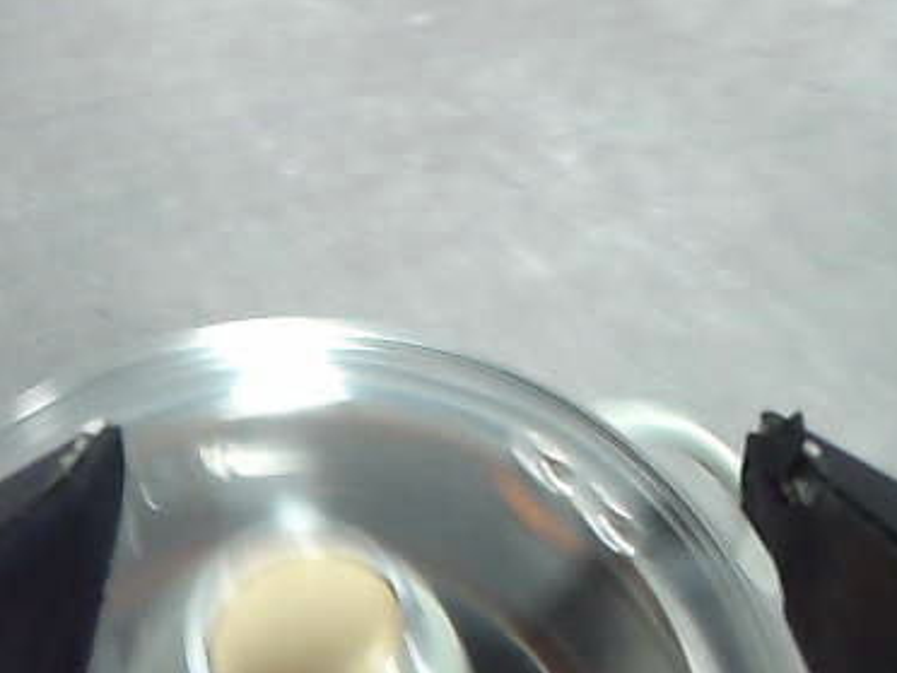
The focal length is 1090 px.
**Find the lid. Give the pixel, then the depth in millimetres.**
[350, 597], 216 mm

